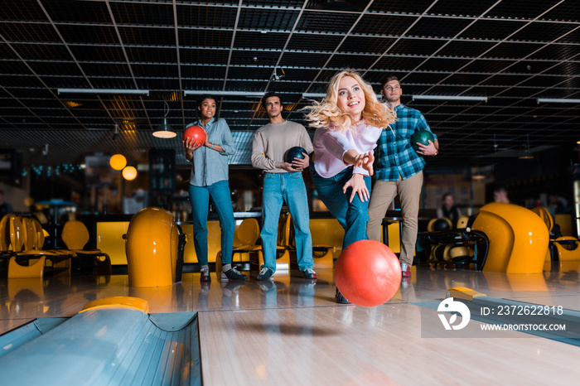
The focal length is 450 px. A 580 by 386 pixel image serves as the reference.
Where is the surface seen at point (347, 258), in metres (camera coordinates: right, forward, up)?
(0.18, 1.41, -0.21)

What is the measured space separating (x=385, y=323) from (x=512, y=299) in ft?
2.37

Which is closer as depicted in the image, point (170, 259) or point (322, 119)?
point (322, 119)

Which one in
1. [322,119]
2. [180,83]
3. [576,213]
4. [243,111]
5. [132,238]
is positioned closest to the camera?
[322,119]

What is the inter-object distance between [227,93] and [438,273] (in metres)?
5.81

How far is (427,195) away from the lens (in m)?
18.2

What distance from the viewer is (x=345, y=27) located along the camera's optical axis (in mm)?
5969

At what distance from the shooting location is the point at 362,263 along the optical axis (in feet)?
4.50

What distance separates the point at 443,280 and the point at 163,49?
5196 millimetres

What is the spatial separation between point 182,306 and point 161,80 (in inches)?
255

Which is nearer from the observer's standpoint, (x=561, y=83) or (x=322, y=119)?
(x=322, y=119)

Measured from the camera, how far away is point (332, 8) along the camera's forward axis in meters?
5.48

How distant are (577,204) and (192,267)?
12.4 meters

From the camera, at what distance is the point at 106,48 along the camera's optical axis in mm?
6305

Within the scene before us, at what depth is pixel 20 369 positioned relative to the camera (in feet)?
2.90

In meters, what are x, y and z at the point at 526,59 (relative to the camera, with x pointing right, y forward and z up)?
(3.78, 7.15, 2.14)

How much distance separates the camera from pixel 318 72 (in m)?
7.49

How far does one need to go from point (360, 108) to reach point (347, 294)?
1.00 metres

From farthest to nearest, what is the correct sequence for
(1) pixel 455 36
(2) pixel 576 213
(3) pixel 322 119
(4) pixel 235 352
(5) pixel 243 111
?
(2) pixel 576 213
(5) pixel 243 111
(1) pixel 455 36
(3) pixel 322 119
(4) pixel 235 352

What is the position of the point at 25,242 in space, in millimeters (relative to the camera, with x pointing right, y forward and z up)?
(-2746, 4645, -511)

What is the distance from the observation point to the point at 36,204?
15.5 metres

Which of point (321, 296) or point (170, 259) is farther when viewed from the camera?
point (170, 259)

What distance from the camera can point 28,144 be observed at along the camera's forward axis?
12812 millimetres
